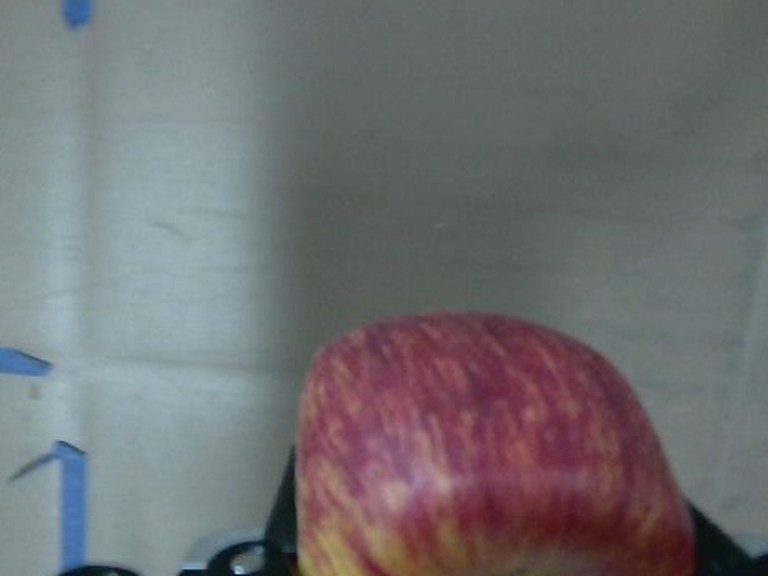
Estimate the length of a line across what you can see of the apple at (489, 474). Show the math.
Actual span ≈ 5.5 cm
Opposite edges: (297, 474), (670, 474)
Span in pixels = 670 - 297 = 373 px
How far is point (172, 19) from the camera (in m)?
0.244
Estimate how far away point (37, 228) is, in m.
0.258
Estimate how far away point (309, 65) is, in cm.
24.5
